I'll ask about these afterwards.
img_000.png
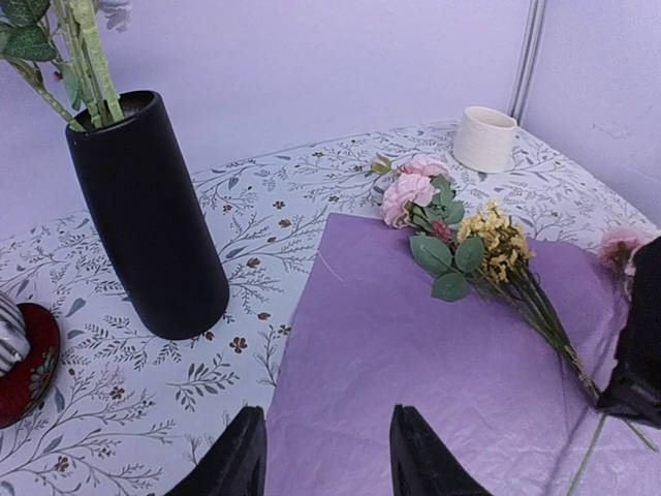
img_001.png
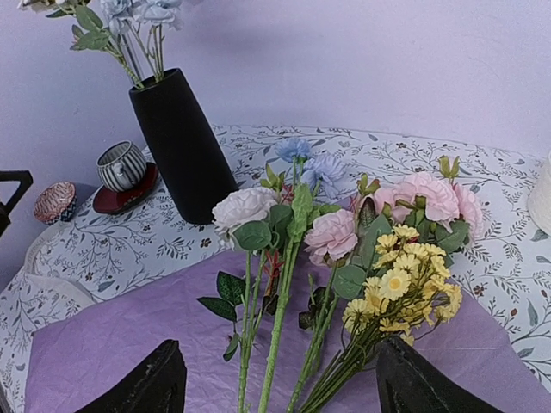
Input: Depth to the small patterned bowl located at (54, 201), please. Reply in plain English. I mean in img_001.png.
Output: Somewhere near 52.0 cm.
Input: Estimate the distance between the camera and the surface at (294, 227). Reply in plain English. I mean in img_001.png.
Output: Depth: 32.2 cm.
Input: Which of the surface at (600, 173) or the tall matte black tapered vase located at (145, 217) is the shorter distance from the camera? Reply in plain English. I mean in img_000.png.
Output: The tall matte black tapered vase located at (145, 217) is closest.
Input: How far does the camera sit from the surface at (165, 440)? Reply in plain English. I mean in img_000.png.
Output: Approximately 23.8 cm.
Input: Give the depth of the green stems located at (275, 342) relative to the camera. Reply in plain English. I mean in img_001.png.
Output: Roughly 23.8 cm from the viewpoint.
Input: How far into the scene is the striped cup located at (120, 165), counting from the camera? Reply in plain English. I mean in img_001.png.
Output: Roughly 47.9 cm from the viewpoint.
